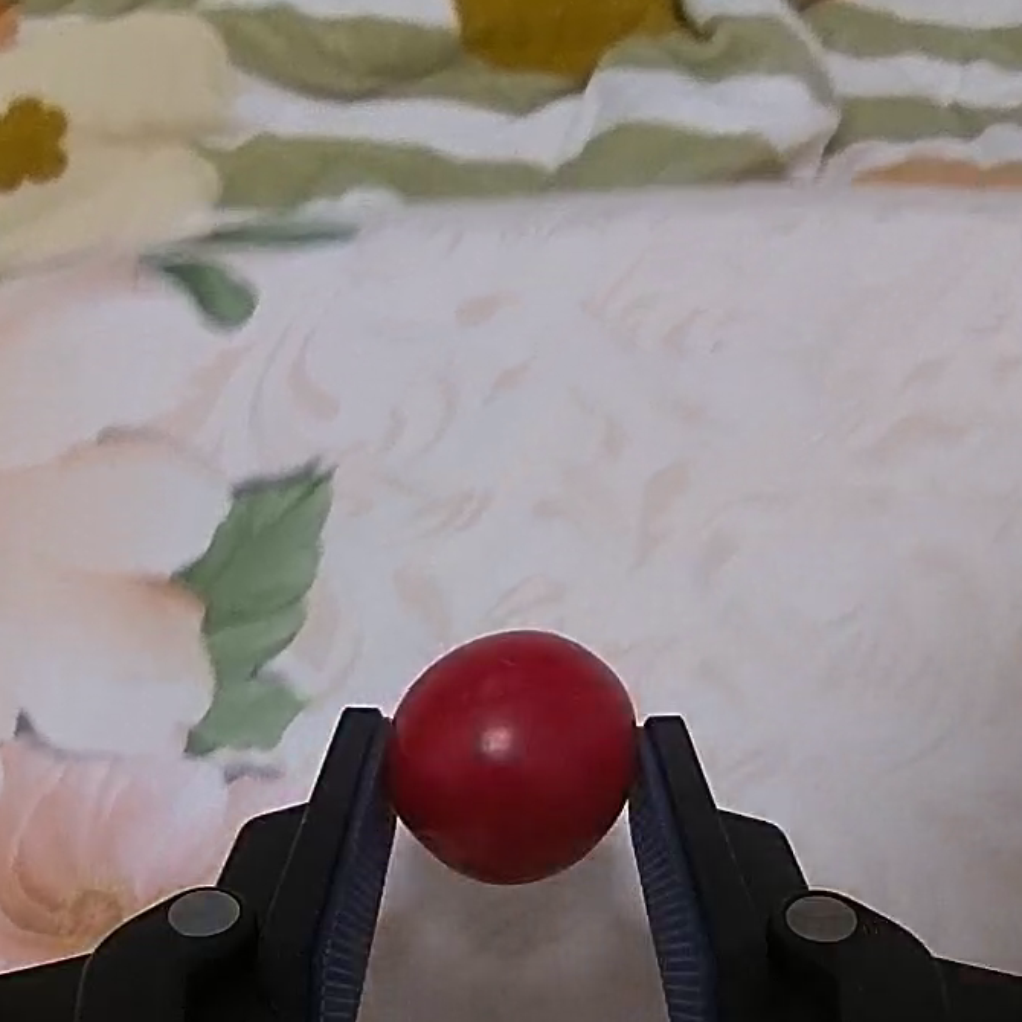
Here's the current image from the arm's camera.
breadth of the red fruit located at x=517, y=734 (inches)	1.3
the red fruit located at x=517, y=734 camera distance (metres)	0.108
